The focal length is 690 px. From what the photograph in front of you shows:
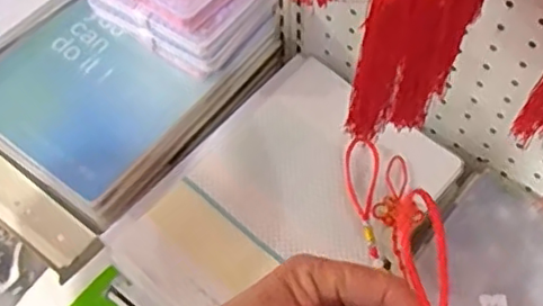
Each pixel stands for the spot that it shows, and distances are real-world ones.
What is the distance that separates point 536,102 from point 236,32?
29.9 cm

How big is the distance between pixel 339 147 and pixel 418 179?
0.240 feet

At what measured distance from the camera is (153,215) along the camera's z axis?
0.58 meters

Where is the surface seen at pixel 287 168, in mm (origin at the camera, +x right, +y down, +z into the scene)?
(14, 13, 598)

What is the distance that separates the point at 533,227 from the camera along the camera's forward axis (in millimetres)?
563

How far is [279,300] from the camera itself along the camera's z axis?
0.31m

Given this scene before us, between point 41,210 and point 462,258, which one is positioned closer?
point 462,258

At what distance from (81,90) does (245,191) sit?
0.597ft

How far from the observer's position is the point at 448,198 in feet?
1.97

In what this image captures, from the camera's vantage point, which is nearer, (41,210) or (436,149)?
(436,149)

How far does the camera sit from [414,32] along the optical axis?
31.9 centimetres

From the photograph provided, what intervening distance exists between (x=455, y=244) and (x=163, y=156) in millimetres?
266

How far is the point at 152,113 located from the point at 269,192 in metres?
0.13

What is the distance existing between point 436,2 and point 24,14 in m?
0.47

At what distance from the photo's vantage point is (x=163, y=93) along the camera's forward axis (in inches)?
24.68

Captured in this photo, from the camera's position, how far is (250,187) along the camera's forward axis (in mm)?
593

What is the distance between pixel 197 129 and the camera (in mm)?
645

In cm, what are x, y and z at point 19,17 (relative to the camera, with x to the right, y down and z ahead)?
(-23.7, -12.8, 65.1)

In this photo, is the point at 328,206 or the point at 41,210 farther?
the point at 41,210

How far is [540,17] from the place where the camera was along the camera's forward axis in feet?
1.47

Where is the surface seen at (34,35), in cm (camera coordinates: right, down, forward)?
(-22.8, -11.3, 66.5)
